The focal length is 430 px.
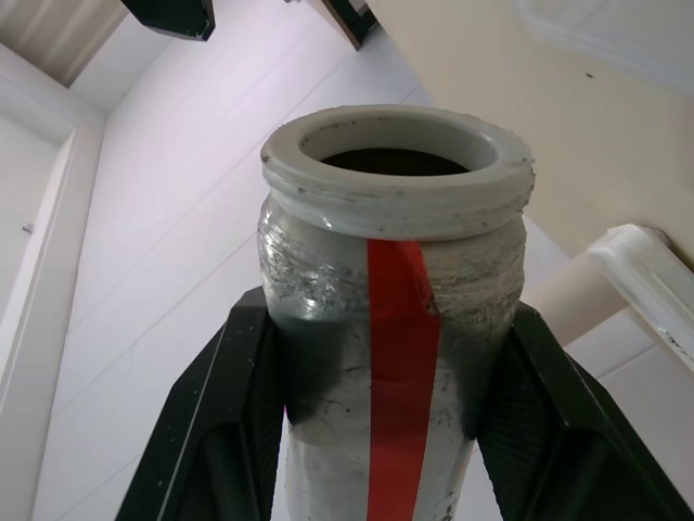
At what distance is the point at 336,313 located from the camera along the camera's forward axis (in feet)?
0.202

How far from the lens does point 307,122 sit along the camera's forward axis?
0.228 ft

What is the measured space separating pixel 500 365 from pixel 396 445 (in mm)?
23

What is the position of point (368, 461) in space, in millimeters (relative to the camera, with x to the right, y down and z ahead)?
(4, 36, 77)

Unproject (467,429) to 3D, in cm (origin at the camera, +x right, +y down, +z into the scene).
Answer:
(2.2, 3.1, 7.8)

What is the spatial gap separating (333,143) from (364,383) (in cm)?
3.9

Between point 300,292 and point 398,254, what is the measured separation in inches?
0.64

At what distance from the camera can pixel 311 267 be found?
2.40 inches

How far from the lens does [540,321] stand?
75 millimetres

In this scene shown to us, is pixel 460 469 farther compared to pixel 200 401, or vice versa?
pixel 460 469

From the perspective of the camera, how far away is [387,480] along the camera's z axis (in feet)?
0.261

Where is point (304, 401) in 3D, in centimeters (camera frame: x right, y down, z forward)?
(-0.8, 2.5, 7.6)

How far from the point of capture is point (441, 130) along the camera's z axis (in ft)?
0.234

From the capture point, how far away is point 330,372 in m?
0.068

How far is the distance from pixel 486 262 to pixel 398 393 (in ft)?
0.080

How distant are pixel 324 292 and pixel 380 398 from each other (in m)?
0.021

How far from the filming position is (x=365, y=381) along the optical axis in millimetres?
66

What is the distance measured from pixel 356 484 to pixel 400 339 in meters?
0.038

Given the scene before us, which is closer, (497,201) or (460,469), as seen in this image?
(497,201)

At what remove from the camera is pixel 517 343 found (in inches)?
2.78
